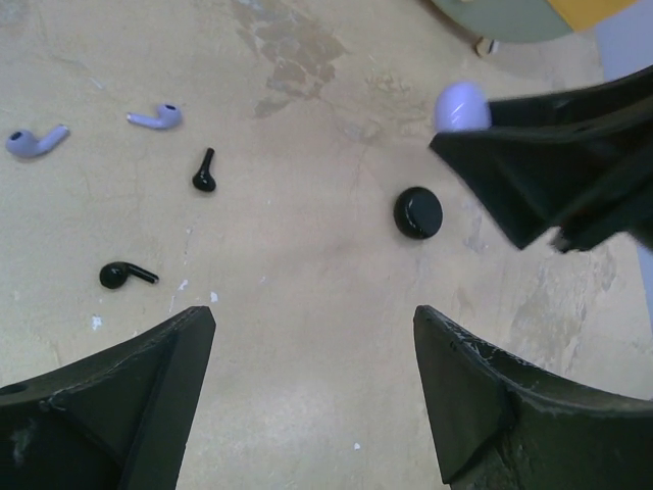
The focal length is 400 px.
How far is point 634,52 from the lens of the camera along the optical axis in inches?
23.15

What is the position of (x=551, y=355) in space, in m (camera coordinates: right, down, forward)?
(0.253, 0.124, 0.453)

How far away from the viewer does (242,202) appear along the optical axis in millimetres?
291

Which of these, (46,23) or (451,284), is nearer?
(46,23)

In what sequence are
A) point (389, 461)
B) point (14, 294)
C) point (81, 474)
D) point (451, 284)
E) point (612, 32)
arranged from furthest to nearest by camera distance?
point (612, 32)
point (451, 284)
point (389, 461)
point (14, 294)
point (81, 474)

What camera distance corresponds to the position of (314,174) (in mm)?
325

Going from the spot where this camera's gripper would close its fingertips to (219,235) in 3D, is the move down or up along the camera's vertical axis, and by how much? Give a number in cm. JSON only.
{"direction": "up", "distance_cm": 3.4}

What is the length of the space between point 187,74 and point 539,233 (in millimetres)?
253

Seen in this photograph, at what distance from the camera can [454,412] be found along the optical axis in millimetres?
101

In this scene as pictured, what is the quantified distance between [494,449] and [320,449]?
25.1 cm

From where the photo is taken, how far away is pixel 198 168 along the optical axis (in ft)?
0.91

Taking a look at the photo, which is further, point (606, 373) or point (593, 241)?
point (606, 373)

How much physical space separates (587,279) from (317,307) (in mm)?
396

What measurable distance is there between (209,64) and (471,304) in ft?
1.05

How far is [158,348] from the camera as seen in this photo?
10.2 centimetres

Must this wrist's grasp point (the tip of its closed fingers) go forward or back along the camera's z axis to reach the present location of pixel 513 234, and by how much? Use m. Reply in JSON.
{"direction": "forward", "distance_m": 0.067}

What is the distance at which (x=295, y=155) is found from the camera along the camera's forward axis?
1.043 ft

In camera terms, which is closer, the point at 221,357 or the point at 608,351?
the point at 221,357

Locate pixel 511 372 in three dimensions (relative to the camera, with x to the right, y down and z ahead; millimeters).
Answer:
(39, 27, 86)

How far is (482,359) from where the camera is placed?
9.2 centimetres

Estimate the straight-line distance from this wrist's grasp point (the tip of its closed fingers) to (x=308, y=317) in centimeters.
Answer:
16.1

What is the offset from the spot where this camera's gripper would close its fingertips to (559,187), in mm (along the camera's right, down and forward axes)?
(120, -55, 45)

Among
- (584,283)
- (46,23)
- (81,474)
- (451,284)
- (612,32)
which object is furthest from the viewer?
(612,32)

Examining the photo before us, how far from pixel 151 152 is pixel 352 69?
0.638 ft

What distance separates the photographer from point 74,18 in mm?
251

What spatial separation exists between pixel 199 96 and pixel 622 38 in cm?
65.9

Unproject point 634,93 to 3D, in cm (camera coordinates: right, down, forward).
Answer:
(15.7, -8.0, 20.3)
